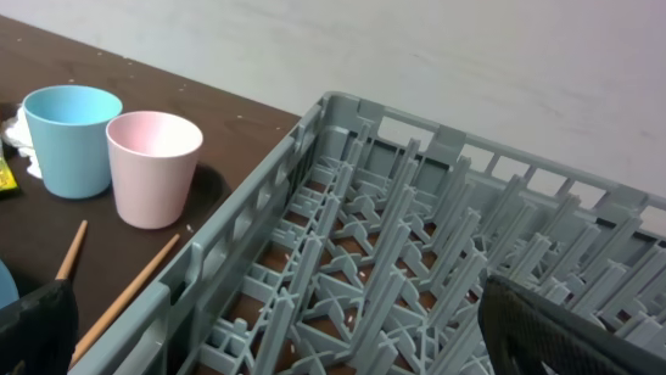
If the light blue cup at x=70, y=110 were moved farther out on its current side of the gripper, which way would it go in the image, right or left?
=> Left.
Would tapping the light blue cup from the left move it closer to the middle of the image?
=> Yes.
